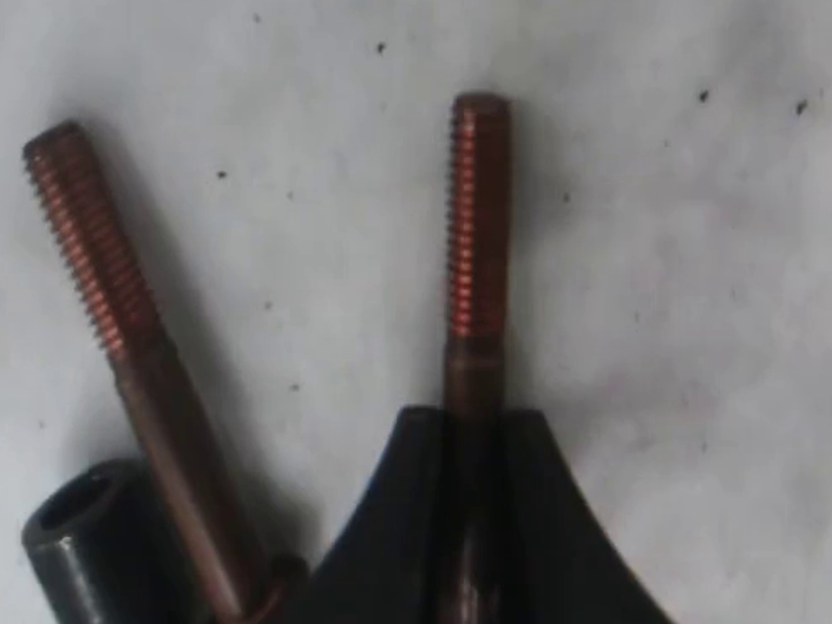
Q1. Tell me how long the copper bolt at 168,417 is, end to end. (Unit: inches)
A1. It measures roughly 2.9 in.

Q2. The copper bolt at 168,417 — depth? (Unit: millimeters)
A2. Looks like 116 mm.

